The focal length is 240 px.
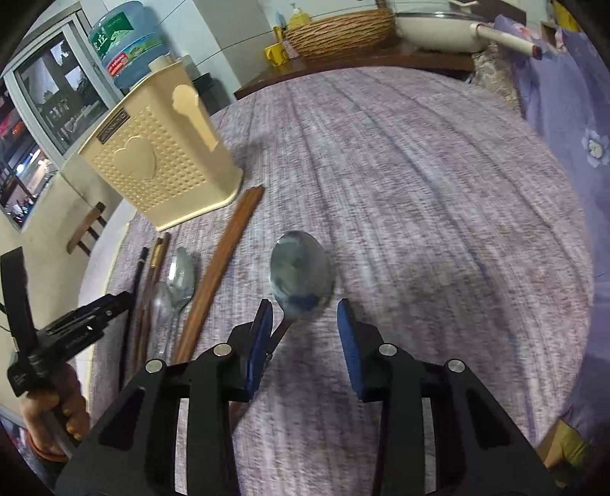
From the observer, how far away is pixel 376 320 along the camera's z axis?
4.75 inches

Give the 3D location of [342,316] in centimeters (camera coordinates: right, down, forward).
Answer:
(1.7, 3.3, 10.7)

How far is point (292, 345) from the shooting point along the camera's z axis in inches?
5.05

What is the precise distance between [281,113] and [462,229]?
33.3cm

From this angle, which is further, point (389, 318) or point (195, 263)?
point (195, 263)

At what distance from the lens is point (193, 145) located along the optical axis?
0.588ft

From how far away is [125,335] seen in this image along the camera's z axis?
180 millimetres

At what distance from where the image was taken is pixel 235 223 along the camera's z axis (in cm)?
20.4

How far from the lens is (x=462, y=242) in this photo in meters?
0.126

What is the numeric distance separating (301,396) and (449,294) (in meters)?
0.099

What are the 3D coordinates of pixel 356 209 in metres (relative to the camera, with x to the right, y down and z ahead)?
(0.038, -0.028, 0.171)

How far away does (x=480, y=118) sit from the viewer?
18.8cm

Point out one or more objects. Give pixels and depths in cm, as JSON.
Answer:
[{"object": "table", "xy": [438, 198], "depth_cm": 15.0}, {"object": "holder", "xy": [160, 163], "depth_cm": 18.5}, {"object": "brown chopsticks", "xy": [225, 260], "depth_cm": 18.2}, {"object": "big spoon", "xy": [299, 273], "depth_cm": 12.2}]

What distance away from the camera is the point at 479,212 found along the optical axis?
13.1 centimetres

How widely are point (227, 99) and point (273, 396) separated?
1.021 metres

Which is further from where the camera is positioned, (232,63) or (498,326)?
(232,63)

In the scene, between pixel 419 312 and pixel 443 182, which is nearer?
pixel 419 312

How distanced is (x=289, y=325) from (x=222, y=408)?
8.5 centimetres
